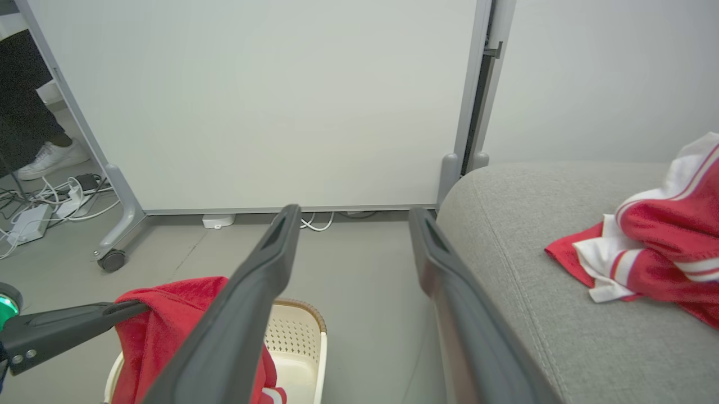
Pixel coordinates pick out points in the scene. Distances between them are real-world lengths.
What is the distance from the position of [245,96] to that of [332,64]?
0.22 m

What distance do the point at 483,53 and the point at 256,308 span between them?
0.70 metres

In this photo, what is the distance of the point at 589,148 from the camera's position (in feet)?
2.29

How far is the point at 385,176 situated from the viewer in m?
0.77

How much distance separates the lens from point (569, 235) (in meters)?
0.27

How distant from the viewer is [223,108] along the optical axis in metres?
0.67

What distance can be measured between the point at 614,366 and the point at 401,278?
52.8cm

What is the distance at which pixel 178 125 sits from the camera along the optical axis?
69.6 centimetres

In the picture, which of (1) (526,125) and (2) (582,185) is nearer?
(2) (582,185)

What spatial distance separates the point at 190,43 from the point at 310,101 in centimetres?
28.7

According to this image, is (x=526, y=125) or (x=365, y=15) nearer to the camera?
(x=365, y=15)

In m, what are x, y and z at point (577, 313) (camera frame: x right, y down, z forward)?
(0.184, 0.095, 0.220)

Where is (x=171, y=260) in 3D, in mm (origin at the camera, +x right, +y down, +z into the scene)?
(-535, 176, 783)

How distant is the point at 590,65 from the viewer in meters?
0.58

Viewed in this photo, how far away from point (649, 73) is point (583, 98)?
0.15m

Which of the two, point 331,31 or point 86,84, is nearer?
point 331,31

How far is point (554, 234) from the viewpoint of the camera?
0.956 ft

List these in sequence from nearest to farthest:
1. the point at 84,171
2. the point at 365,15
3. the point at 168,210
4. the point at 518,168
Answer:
1. the point at 518,168
2. the point at 365,15
3. the point at 168,210
4. the point at 84,171

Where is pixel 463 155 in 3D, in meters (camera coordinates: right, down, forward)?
(0.288, -0.119, 0.731)

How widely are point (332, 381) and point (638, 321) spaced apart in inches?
18.71

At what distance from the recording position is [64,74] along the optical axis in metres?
0.63

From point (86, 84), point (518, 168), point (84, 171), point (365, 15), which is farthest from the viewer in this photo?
point (84, 171)

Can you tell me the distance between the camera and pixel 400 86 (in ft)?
2.07
